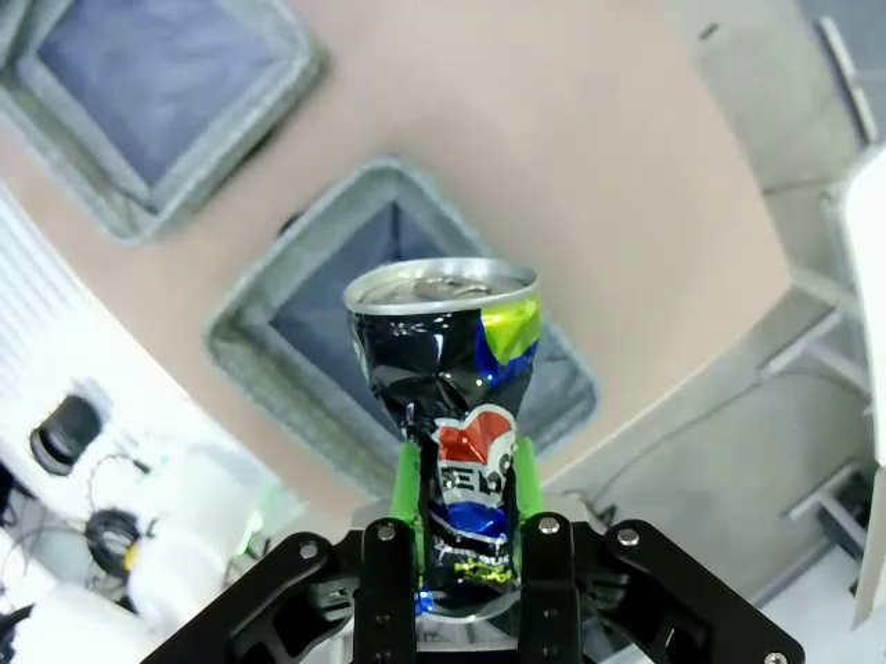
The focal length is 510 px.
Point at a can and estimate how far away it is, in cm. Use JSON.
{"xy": [447, 328], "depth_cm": 10.7}
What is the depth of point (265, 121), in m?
0.365
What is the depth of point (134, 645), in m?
0.360
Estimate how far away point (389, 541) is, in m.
0.101
